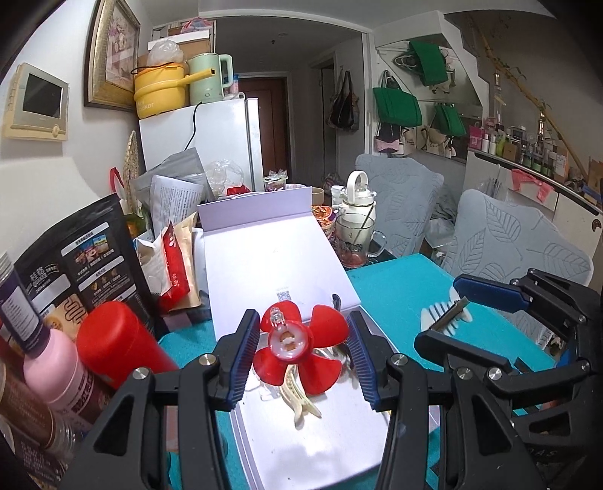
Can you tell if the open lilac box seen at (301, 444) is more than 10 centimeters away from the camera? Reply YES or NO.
YES
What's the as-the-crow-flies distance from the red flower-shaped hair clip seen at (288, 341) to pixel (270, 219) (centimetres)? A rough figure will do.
Straight-line distance, the red flower-shaped hair clip seen at (288, 341) to pixel (270, 219): 38 centimeters.
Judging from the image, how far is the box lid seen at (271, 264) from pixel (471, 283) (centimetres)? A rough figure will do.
The distance from the box lid seen at (271, 264) to pixel (471, 283) is 30 centimeters.
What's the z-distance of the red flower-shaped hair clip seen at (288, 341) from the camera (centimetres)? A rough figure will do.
In camera coordinates, the red flower-shaped hair clip seen at (288, 341) has a depth of 9 centimeters.
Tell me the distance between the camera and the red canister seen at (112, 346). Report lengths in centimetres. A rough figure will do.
The camera sees the red canister seen at (112, 346) at a depth of 17 centimeters.
